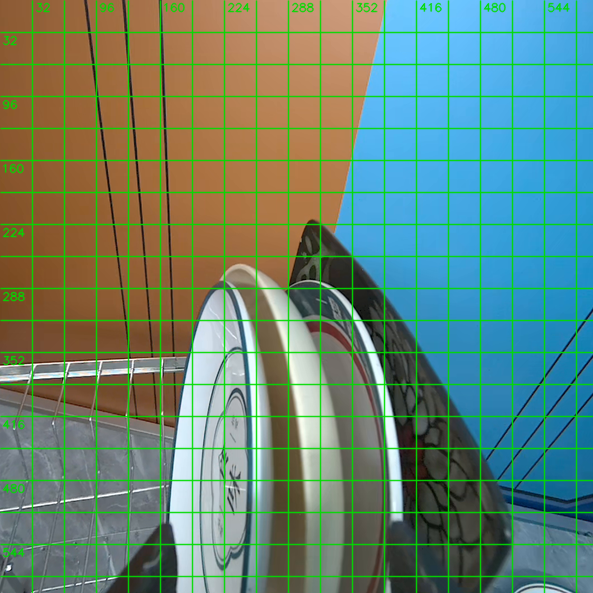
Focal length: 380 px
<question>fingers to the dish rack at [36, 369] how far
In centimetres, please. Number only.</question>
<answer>27.1</answer>
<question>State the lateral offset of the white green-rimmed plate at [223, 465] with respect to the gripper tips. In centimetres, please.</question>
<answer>2.9 to the left</answer>
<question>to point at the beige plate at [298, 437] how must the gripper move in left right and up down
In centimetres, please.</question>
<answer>0.7 to the right; 0.0 up</answer>
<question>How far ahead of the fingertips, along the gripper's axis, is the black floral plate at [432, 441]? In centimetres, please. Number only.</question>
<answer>4.6</answer>
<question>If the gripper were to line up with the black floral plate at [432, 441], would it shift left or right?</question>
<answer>right</answer>
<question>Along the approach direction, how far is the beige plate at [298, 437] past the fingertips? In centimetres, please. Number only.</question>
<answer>3.4</answer>
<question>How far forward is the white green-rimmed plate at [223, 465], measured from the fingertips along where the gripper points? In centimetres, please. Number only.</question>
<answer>8.6</answer>
